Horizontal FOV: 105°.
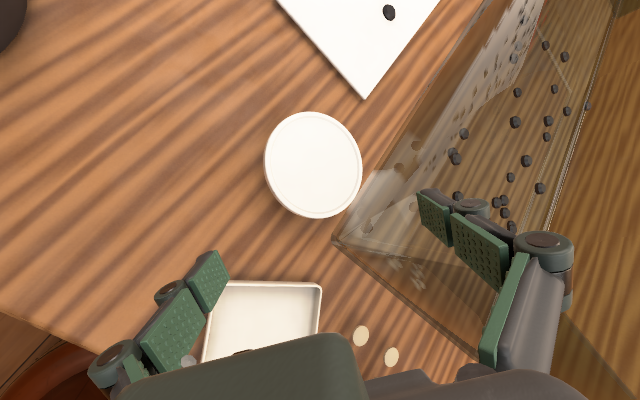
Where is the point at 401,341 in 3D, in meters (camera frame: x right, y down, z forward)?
(0.119, 0.207, 0.364)

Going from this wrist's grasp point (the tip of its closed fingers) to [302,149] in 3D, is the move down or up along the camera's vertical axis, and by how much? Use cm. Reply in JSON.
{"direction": "up", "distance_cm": 8.0}

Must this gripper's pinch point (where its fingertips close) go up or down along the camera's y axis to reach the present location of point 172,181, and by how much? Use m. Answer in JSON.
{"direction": "up", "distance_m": 0.043}

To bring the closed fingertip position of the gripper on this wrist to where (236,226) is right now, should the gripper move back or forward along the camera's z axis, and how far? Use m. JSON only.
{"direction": "forward", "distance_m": 0.103}

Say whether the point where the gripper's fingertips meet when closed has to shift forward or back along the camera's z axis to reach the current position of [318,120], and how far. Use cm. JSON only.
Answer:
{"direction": "forward", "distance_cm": 11.3}

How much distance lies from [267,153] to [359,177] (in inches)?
4.48

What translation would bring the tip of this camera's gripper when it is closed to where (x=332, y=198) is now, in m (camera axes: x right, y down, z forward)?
(0.015, -0.027, 0.115)

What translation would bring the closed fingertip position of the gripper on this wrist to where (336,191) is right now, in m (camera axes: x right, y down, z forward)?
(0.020, -0.035, 0.118)

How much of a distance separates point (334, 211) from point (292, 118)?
0.112 m

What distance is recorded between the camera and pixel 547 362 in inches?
2.47

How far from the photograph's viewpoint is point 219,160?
0.884 feet

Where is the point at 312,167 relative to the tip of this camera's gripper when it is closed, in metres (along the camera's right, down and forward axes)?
(-0.007, -0.061, 0.106)

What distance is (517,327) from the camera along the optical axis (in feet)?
0.211

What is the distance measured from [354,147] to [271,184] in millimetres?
113

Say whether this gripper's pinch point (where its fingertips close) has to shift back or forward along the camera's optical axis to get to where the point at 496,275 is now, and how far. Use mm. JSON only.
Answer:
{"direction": "back", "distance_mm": 71}

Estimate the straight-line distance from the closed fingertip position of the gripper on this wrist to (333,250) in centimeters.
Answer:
16.0

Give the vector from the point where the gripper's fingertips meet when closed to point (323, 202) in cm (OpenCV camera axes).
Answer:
(0.5, -2.2, 11.0)

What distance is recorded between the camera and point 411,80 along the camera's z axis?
404mm

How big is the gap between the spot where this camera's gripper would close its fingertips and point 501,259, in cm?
10.3

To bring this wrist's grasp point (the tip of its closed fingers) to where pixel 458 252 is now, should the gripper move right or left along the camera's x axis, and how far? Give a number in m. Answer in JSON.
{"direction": "right", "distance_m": 0.071}
